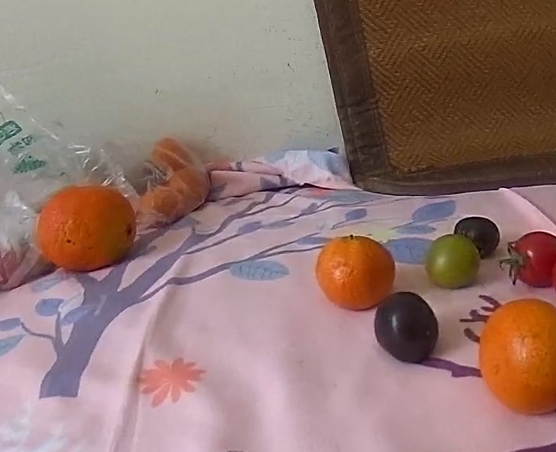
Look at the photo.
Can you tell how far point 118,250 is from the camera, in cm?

40.9 cm.

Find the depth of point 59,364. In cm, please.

28.8 cm.

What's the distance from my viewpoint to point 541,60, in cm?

47.9 cm.

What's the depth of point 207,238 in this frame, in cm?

42.3 cm.

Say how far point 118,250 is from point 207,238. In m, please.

0.066 m.

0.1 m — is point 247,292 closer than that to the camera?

No.

